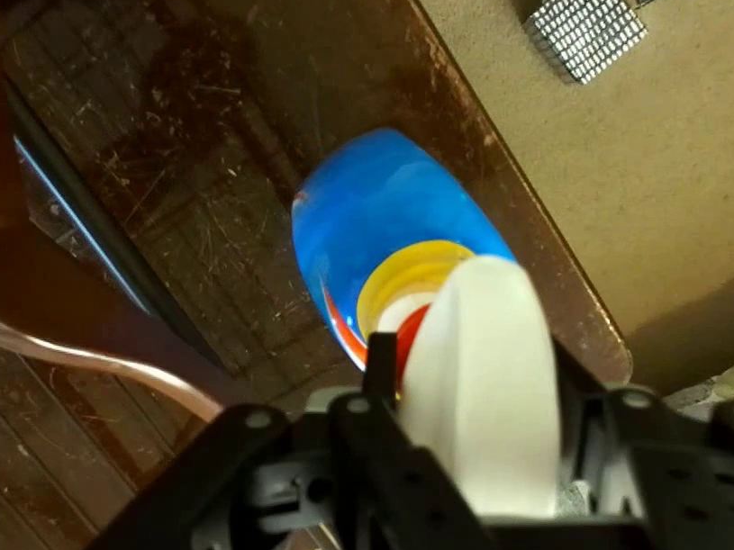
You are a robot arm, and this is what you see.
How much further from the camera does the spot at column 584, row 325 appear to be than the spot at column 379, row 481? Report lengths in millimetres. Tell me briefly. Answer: The spot at column 584, row 325 is 319 mm farther back.
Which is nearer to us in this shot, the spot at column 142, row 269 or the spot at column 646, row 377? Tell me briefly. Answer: Pretty sure it's the spot at column 142, row 269.
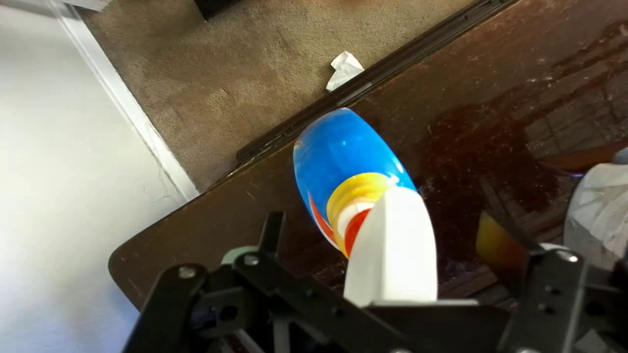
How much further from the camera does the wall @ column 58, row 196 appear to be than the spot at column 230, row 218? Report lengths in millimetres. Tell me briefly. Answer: The wall @ column 58, row 196 is 328 mm farther back.
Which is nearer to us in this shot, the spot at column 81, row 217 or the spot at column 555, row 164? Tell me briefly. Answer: Pretty sure it's the spot at column 555, row 164.
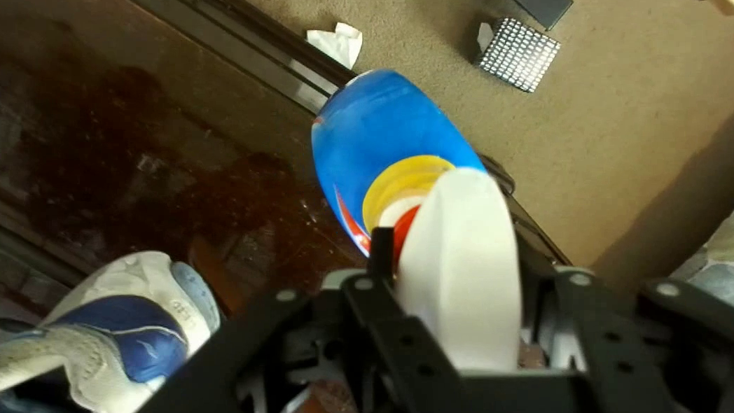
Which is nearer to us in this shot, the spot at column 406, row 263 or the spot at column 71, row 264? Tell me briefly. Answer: Pretty sure it's the spot at column 406, row 263.
